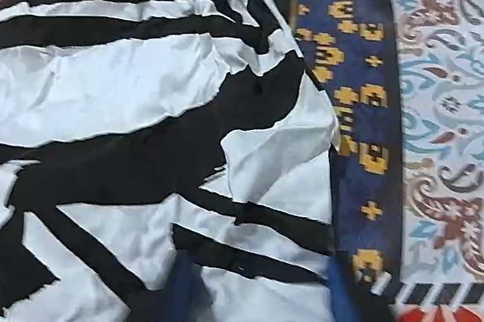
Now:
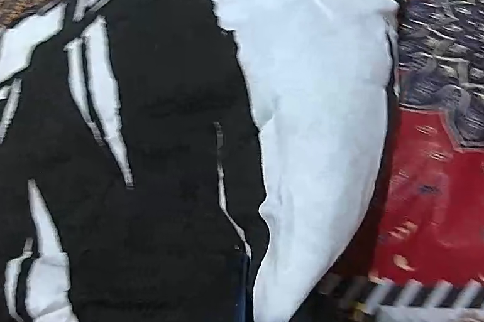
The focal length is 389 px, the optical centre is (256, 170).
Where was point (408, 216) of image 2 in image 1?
out of view
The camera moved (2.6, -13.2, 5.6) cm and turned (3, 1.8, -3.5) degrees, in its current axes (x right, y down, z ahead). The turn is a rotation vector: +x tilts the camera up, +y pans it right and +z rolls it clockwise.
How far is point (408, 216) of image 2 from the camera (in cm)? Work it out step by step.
Match in image 1: out of view, so can't triangulate
Estimated depth ≈ 12.2 cm
